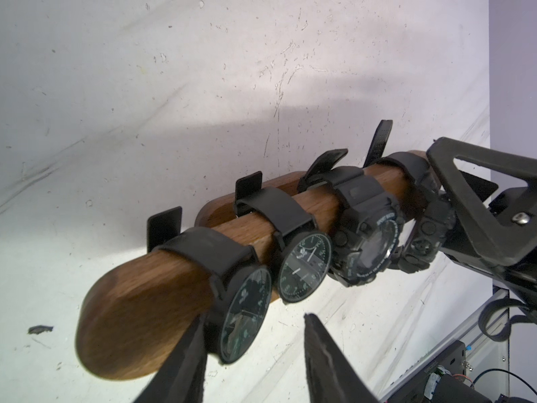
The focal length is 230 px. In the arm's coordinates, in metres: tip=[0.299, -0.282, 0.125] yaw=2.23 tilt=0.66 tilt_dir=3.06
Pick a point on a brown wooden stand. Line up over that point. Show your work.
Brown wooden stand: pixel (142, 304)
Where the gripper would land: (257, 324)
Offset right in the image: about -0.044 m
Offset up in the image: about 0.012 m
Image right, in the arm's axes = (cos(yaw), sin(yaw)) = (cos(2.23), sin(2.23)) = (-0.612, 0.790)
Image up, in the arm's axes = (-sin(yaw), cos(yaw)) = (-0.790, -0.612)
Move = offset right * image right + offset up * image up = -0.044 * (-0.612, 0.790) + 0.012 * (-0.790, -0.612) = (0.017, -0.042) m
Goal = tip + move = (0.299, -0.282) + (0.017, -0.042) = (0.316, -0.324) m
Length of the move = sqrt(0.017^2 + (-0.042)^2) = 0.045 m
Lined up already (within 0.02 m)? 0.045 >= 0.02, so no
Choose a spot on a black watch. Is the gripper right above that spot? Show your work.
Black watch: pixel (301, 261)
Where the gripper would land: (257, 324)
Offset right in the image: about 0.031 m
Offset up in the image: about 0.020 m
Image right, in the arm's axes = (cos(yaw), sin(yaw)) = (cos(2.23), sin(2.23)) = (-0.612, 0.790)
Image up, in the arm's axes = (-sin(yaw), cos(yaw)) = (-0.790, -0.612)
Move = offset right * image right + offset up * image up = 0.031 * (-0.612, 0.790) + 0.020 * (-0.790, -0.612) = (-0.035, 0.012) m
Goal = tip + move = (0.299, -0.282) + (-0.035, 0.012) = (0.264, -0.270) m
Length of the move = sqrt((-0.035)^2 + 0.012^2) = 0.037 m
Lined up (within 0.02 m)? 0.037 >= 0.02, so no
